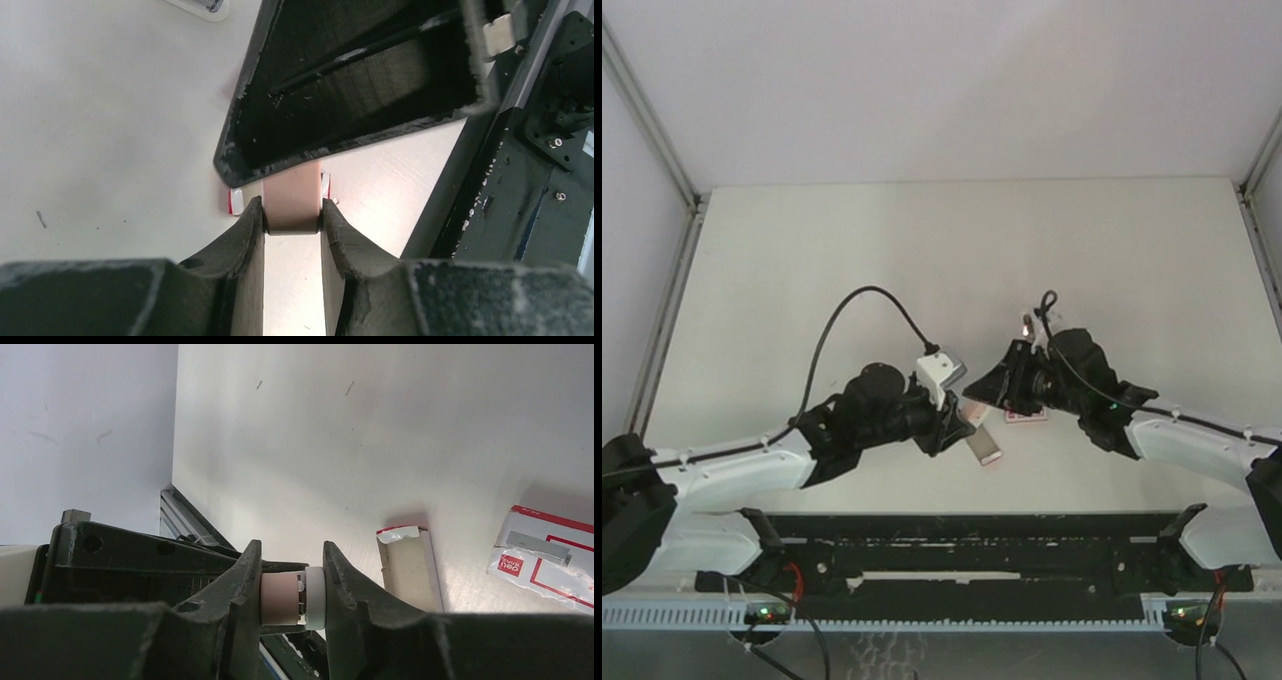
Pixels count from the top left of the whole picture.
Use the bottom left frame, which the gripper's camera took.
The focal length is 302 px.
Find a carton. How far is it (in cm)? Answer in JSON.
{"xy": [554, 561], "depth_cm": 14.2}
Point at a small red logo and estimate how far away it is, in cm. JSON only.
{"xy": [511, 565], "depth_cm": 15.7}
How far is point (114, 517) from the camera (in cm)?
67.0
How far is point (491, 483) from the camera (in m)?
0.17
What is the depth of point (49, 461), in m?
0.56
